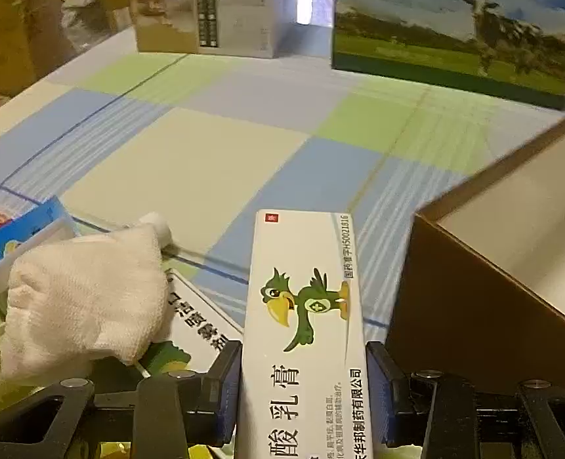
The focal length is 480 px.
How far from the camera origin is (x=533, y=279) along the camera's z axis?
29.7 centimetres

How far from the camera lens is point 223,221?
348 millimetres

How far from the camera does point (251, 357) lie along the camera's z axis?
0.13m

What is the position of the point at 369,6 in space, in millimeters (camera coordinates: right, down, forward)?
(90, -236, 477)

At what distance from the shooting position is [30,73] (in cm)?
107.5

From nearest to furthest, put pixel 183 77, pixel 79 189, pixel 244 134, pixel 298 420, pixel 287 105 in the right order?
pixel 298 420 → pixel 79 189 → pixel 244 134 → pixel 287 105 → pixel 183 77

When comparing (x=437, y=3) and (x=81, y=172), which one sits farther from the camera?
(x=437, y=3)

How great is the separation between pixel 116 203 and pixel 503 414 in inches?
13.19

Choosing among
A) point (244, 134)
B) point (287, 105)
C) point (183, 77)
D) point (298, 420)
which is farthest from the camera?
point (183, 77)

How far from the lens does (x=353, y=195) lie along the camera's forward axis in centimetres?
36.9

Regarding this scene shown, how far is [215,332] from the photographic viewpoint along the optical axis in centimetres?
24.0

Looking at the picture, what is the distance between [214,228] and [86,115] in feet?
0.76

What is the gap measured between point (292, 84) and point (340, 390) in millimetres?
431

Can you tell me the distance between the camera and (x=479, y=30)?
0.46 metres

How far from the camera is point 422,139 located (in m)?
0.43

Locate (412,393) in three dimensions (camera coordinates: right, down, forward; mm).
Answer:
(27, 34, 95)

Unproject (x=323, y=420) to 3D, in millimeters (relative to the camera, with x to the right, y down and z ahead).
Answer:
(10, 49, 119)

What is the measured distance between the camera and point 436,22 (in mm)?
465

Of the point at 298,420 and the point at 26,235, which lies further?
the point at 26,235

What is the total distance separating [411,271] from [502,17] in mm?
391

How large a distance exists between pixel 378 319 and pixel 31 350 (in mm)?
191

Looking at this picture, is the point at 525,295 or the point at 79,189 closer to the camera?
the point at 525,295

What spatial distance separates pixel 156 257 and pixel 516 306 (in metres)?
0.18
